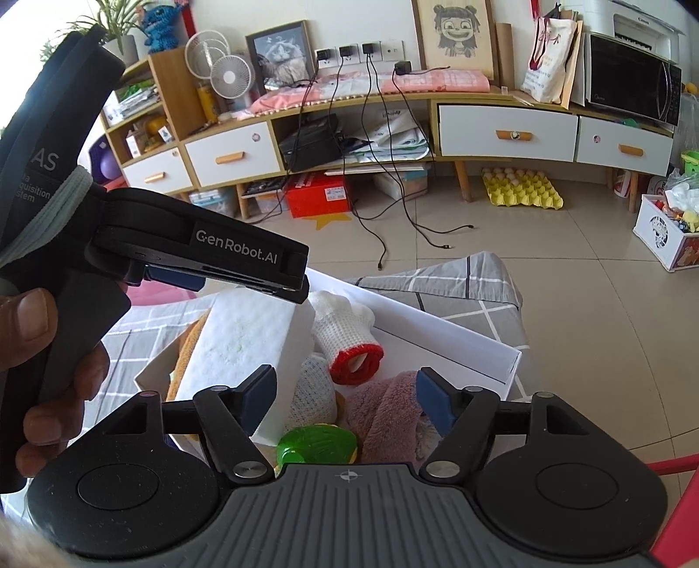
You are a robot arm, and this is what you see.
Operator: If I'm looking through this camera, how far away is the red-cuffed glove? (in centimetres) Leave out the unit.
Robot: 26.2
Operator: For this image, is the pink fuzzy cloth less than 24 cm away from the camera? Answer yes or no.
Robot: yes
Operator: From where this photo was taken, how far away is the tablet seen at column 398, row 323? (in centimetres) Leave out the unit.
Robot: not found
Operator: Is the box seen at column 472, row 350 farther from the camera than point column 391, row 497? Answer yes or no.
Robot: yes
